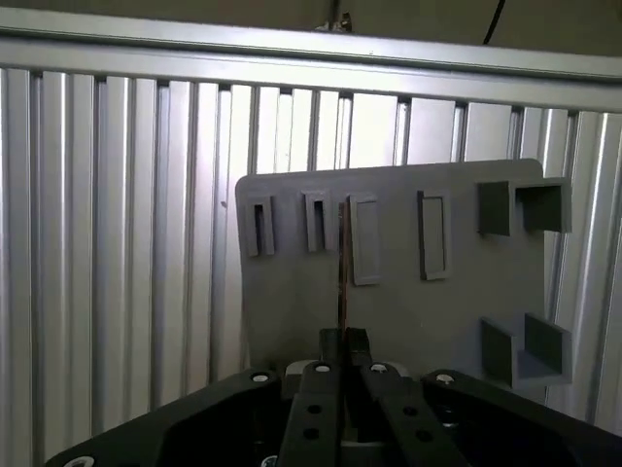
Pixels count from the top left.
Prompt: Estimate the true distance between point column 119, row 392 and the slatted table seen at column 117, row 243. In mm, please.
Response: 103 millimeters.

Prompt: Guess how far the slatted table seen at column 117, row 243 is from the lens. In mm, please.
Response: 254 millimeters.

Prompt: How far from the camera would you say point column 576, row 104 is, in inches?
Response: 10 inches.

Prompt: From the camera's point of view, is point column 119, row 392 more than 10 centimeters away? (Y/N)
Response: Y.

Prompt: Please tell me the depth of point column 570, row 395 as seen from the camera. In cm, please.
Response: 28 centimeters.

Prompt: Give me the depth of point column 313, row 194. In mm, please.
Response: 235 millimeters.

